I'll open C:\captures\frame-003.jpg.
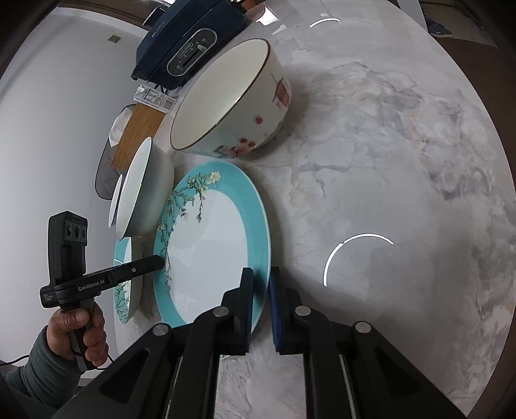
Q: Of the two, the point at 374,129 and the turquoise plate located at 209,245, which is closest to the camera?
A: The point at 374,129.
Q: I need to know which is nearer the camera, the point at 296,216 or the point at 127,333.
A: The point at 296,216.
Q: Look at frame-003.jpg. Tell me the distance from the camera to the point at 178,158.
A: 285 mm.
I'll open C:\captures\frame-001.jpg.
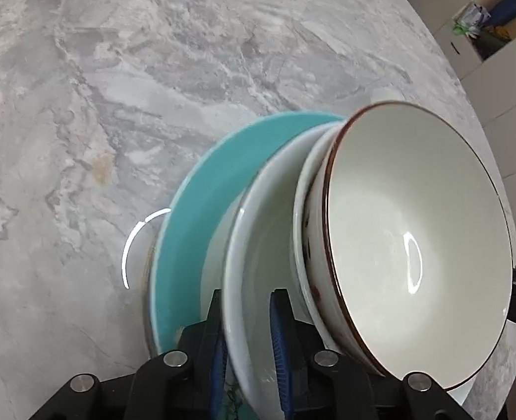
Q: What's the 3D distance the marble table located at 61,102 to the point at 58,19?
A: 102 mm.
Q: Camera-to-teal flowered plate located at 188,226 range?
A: 132 mm.
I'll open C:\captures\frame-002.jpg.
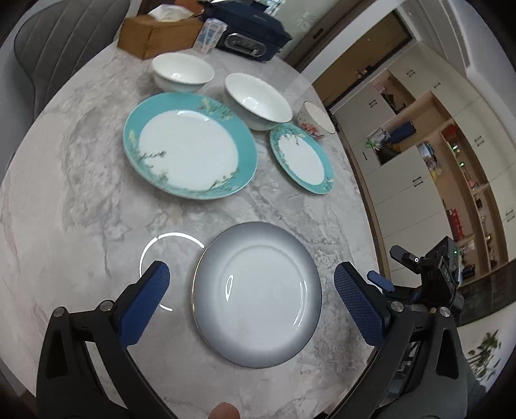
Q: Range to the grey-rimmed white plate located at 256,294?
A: 271 mm.
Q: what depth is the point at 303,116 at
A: 481 mm.
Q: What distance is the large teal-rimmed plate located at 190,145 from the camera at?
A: 324 mm.
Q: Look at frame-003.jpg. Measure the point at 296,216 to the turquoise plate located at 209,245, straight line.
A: 87 mm.
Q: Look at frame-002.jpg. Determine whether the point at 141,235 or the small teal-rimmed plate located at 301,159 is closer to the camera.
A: The point at 141,235.
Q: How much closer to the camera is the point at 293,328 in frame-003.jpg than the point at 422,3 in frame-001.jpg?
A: 2208 mm.
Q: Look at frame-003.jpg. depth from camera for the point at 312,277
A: 124 mm.
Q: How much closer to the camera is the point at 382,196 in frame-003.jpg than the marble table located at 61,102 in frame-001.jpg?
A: 64 mm.
